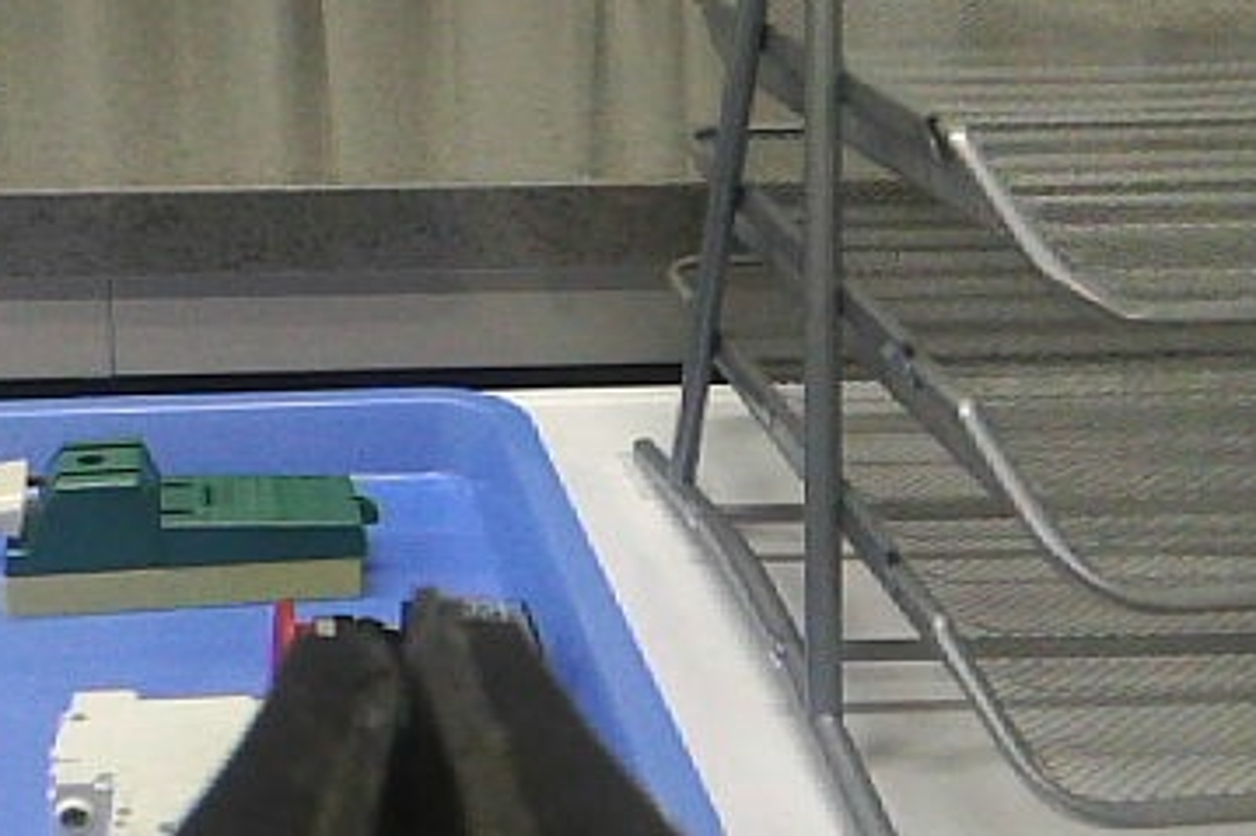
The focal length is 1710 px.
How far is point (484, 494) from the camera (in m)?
0.653
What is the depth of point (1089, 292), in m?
0.377
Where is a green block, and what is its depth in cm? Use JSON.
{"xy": [183, 536], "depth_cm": 56.7}
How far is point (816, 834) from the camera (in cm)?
46.7
